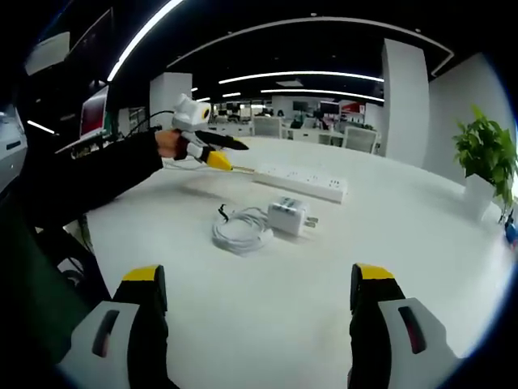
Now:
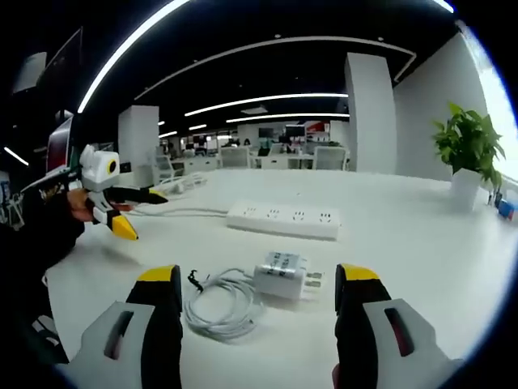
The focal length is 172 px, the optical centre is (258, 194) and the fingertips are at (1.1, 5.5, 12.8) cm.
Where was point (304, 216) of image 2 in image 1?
[317, 180]
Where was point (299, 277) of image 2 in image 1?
[298, 215]
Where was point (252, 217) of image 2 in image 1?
[275, 176]
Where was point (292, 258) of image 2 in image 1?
[296, 202]
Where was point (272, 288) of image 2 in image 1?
[280, 223]
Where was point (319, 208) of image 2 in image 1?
[331, 176]
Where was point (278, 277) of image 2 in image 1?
[284, 213]
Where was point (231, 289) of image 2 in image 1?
[249, 222]
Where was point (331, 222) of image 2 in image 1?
[338, 188]
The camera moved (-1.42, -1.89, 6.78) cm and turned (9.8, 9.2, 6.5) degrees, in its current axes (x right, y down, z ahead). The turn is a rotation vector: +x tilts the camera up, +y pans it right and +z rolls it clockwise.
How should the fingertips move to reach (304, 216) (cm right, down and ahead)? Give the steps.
Same point in image 1: (317, 180)
Lens distortion: too large to triangulate
Depth by eye: about 28.3 cm
Right of the camera: about 7.9 cm
Down from the camera: about 3.9 cm
From the fingertips = (right, down, depth) - fingertips = (7.9, 3.9, 28.3) - (1.1, 5.5, 12.8) = (6.8, -1.6, 15.5) cm
If I closed now, would that point be between the fingertips? no
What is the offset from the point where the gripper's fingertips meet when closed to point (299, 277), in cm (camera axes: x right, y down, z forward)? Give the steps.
Same point in image 1: (298, 215)
Lens distortion: too large to triangulate
Depth by eye: about 13.9 cm
Right of the camera: about 3.7 cm
Down from the camera: about 7.5 cm
From the fingertips = (right, down, depth) - fingertips = (3.7, 7.5, 13.9) - (1.1, 5.5, 12.8) = (2.6, 2.0, 1.1) cm
If I closed now, would that point be between the fingertips? no
